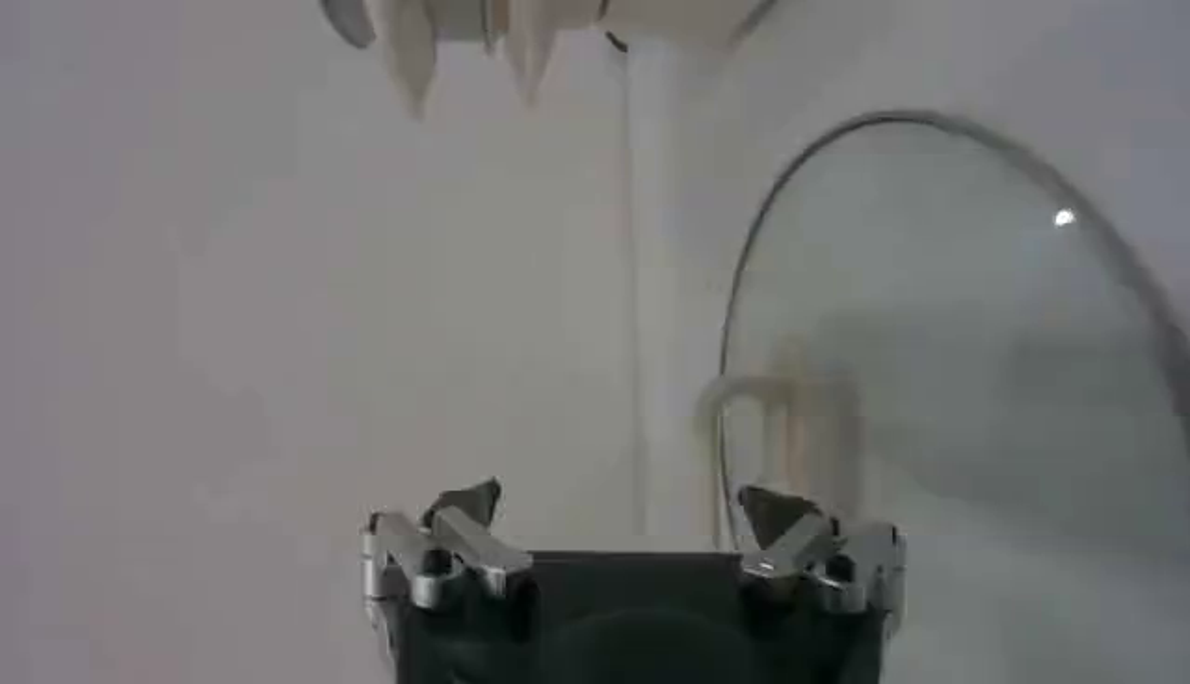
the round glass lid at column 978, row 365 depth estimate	20.0 centimetres
